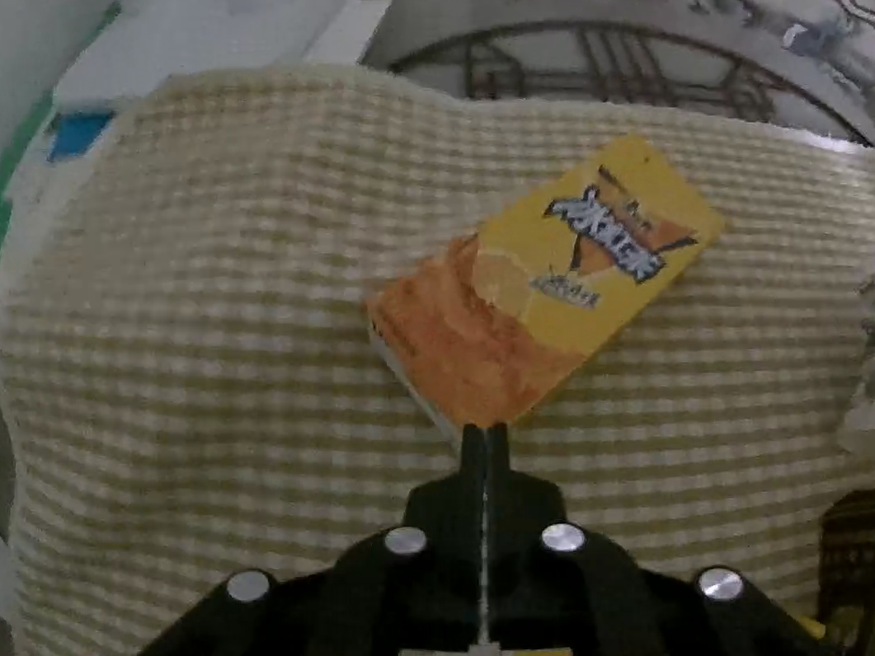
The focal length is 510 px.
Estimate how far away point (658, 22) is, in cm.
32.0
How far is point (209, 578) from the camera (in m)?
0.149
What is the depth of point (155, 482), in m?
0.155
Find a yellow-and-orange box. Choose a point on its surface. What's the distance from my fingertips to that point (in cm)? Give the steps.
Where the fingertips would meet: pixel (485, 448), depth ~ 13.1 cm
Yellow-and-orange box: pixel (492, 320), depth ~ 16.1 cm
Ahead = object depth - fingertip depth = 16.1 - 13.1 = 3.0 cm
Right of the fingertips ~ 0.2 cm
Down from the fingertips ~ -3.3 cm
Distance = sqrt(ahead**2 + right**2 + down**2) = sqrt(3.0**2 + 0.2**2 + (-3.3)**2) = 4.5 cm
